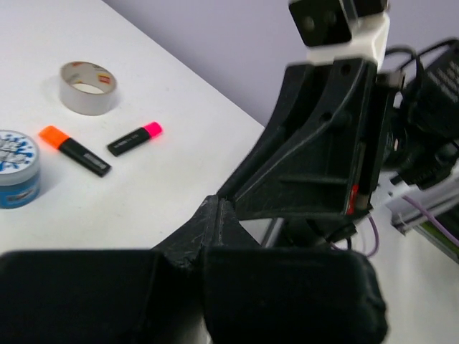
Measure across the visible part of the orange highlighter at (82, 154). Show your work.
Actual size ~ 10.9 cm
Opposite edges: (42, 129), (107, 171)
Size in the image = sqrt((107 - 42)**2 + (171 - 129)**2) = 77 px
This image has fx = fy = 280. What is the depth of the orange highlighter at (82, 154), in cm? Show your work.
Distance = focal length * actual size / size in the image = 280 * 10.9 / 77 = 39.6 cm
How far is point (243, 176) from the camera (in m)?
0.17
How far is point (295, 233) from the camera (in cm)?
47.9
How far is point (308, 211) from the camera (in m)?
0.18
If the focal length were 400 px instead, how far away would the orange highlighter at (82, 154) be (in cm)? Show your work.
Distance = focal length * actual size / size in the image = 400 * 10.9 / 77 = 56.6 cm
